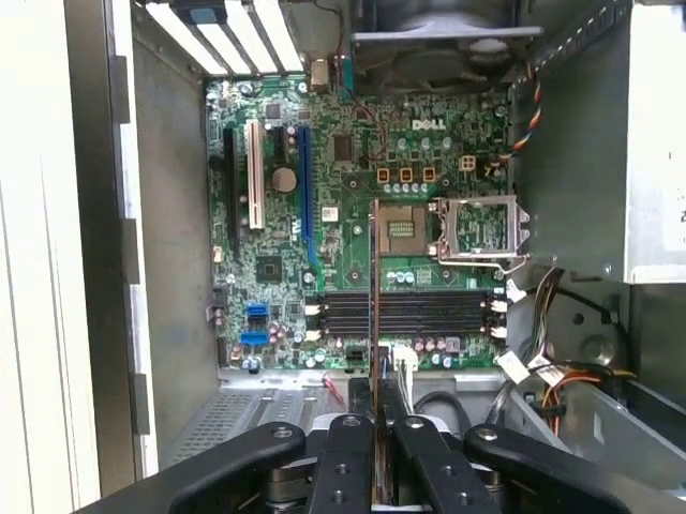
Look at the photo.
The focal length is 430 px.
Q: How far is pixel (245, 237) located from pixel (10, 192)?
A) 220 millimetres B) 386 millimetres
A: A)
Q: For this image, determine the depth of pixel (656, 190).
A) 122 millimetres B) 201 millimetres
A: B)
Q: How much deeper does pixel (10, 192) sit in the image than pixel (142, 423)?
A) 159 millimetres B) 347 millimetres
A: A)
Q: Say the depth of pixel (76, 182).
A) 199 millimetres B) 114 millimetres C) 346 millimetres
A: A)
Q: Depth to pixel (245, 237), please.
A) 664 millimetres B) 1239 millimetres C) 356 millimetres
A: C)
